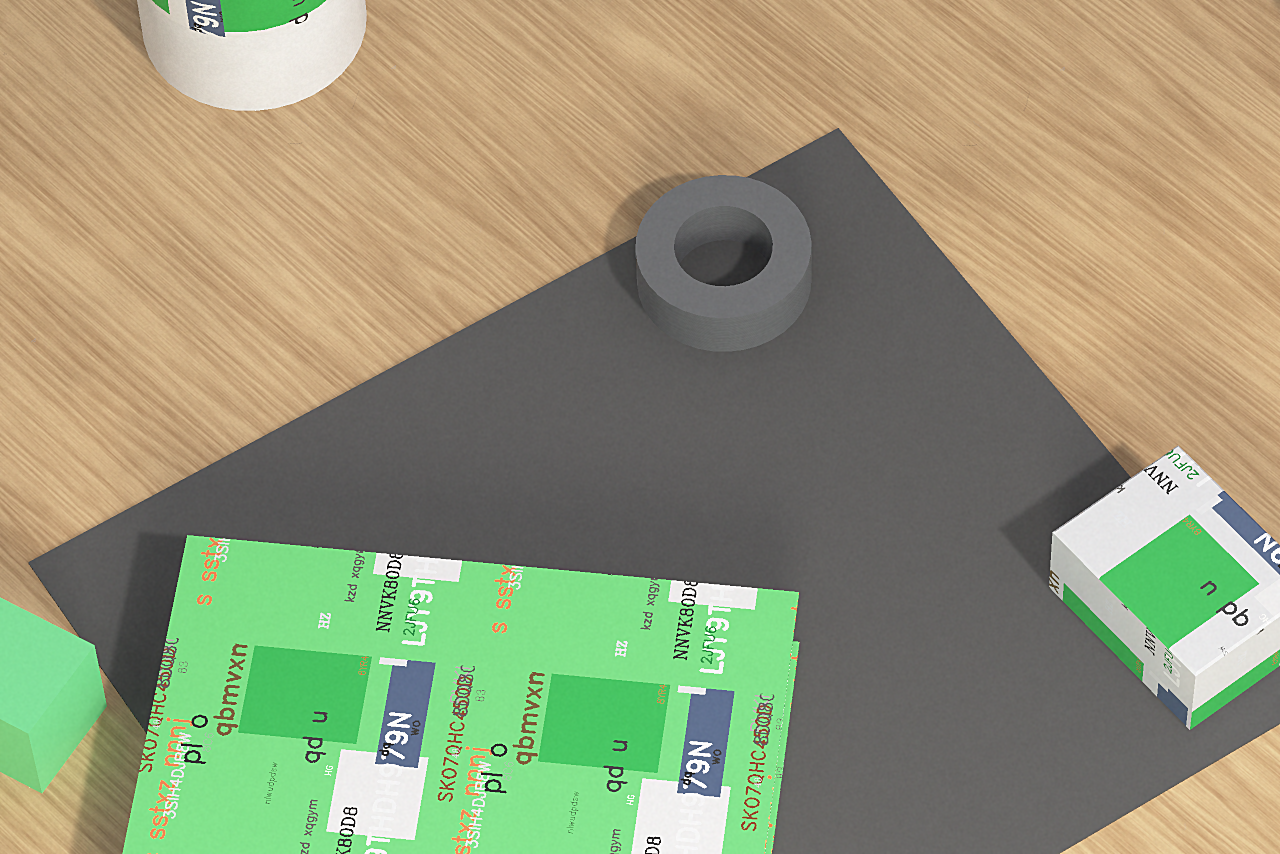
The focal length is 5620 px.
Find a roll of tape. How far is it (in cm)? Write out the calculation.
Position in the image: (723, 306)
Edge pixels: (719, 175), (727, 351)
Span in the image = √((727 - 719)² + (351 - 175)²) = 176 px
Actual span ≈ 6.0 cm
Depth = focal length · actual span / span in the image = 5620 · 6.0 / 176 = 191.6 cm
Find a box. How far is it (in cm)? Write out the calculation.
Position in the image: (1175, 585)
Edge pixels: (1099, 500), (1269, 672)
Span in the image = √((1269 - 1099)² + (672 - 500)²) = 242 px
Actual span ≈ 7.5 cm
Depth = focal length · actual span / span in the image = 5620 · 7.5 / 242 = 174.2 cm
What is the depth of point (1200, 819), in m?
1.717
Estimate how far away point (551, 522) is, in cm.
178.2
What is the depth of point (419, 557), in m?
1.740
